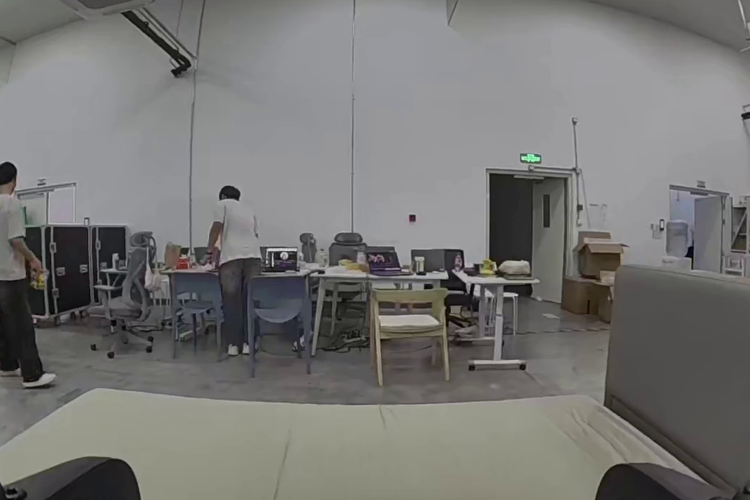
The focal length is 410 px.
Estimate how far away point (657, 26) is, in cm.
571.2
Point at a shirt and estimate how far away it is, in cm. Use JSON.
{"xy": [238, 239], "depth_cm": 342.3}
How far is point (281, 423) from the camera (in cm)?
123.9
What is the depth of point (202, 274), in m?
3.266
